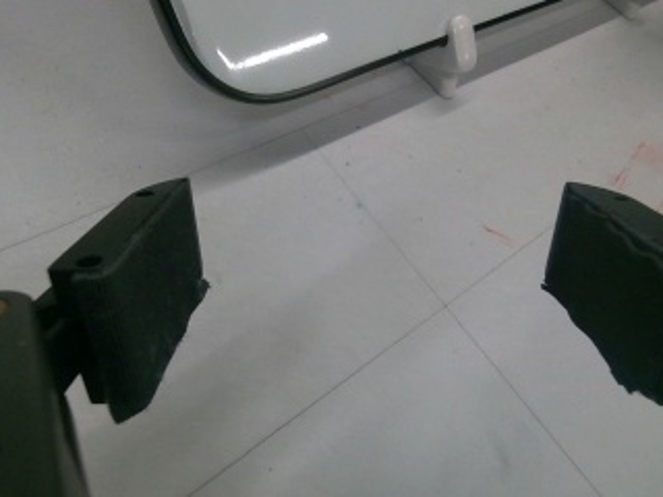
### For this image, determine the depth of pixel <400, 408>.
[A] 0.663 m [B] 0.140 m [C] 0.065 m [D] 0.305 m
B

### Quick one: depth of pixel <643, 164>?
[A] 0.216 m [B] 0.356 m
A

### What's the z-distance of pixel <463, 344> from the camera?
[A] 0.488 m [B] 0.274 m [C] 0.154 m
C

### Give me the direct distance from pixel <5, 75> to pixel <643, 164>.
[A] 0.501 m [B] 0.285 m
B

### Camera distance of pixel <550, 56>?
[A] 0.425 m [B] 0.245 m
B

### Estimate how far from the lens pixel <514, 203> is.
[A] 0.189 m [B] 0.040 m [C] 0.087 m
A

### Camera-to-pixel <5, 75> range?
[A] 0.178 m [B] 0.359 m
A

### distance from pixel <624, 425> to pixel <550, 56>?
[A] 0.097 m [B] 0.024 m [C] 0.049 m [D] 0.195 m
D

